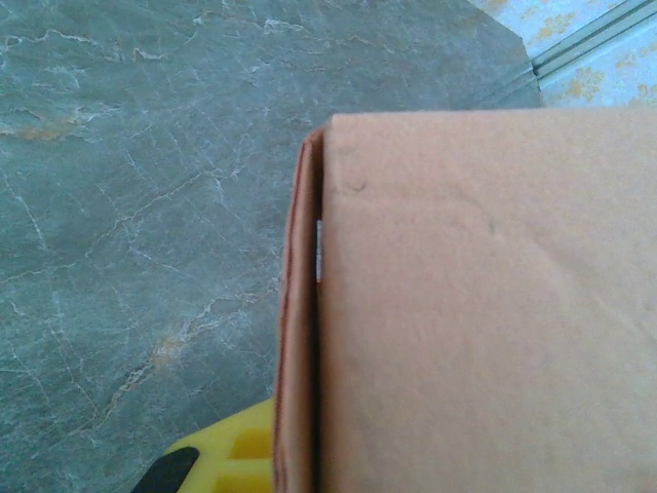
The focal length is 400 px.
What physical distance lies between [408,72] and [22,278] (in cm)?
32.1

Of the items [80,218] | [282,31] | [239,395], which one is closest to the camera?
[80,218]

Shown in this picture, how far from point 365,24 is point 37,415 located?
336mm

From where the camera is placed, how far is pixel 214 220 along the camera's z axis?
195mm

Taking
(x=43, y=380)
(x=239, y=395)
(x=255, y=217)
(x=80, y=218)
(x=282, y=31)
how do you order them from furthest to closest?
(x=282, y=31) → (x=255, y=217) → (x=239, y=395) → (x=80, y=218) → (x=43, y=380)

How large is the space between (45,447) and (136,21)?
7.46 inches

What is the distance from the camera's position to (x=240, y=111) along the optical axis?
0.223 meters

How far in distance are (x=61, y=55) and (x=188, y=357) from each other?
0.457ft

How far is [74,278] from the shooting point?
0.151m

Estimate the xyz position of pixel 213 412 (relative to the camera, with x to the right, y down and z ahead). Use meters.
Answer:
(-0.047, 0.070, 0.171)

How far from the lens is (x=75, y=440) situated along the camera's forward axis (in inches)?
5.47

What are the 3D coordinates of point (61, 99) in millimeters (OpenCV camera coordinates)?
(-109, -61, 166)

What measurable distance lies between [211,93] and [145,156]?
0.184 ft

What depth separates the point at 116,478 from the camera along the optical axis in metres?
0.143

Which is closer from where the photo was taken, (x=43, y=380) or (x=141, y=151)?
(x=43, y=380)

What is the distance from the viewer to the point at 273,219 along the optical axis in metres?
0.218

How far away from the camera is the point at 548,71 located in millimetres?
645

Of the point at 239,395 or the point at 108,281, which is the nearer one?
the point at 108,281

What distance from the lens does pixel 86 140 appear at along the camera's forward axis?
0.168m

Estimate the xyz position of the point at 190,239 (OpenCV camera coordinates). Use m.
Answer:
(-0.061, -0.003, 0.185)

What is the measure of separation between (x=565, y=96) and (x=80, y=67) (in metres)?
0.699

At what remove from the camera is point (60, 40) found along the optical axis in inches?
6.76
